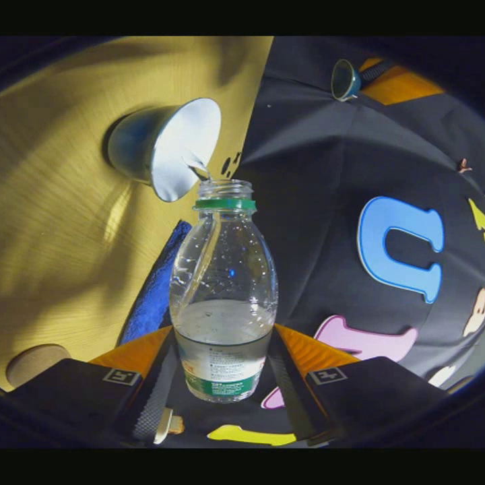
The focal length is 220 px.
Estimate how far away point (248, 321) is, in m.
0.110
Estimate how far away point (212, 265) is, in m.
0.108
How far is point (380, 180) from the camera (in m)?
0.488
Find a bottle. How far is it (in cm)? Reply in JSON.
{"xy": [223, 294], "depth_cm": 10.7}
